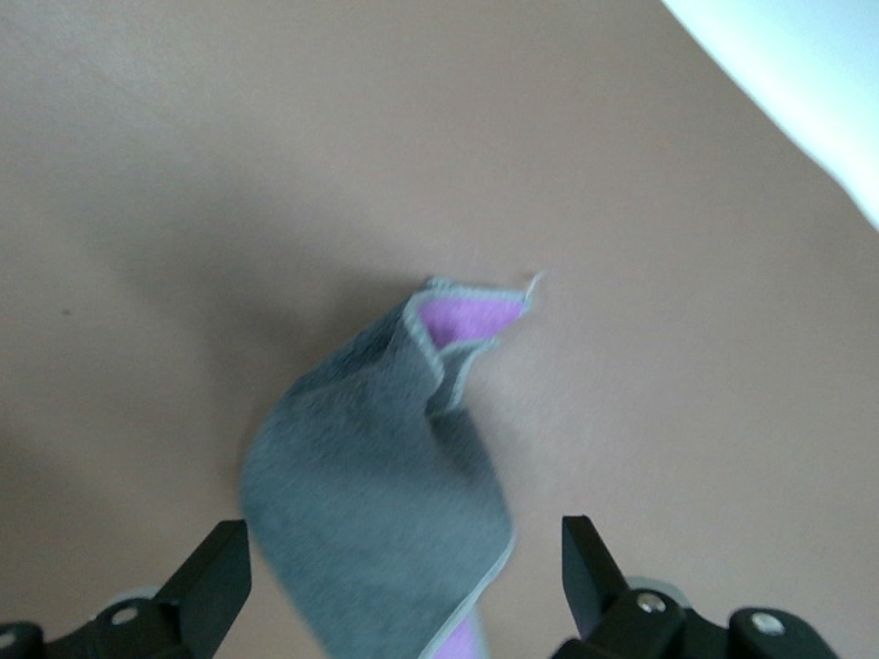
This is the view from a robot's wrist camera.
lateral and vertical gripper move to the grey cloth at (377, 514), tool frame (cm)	left: 1.8 and down: 3.2
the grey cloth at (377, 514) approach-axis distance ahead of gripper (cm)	7.5
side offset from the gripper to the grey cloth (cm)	left: 1.8
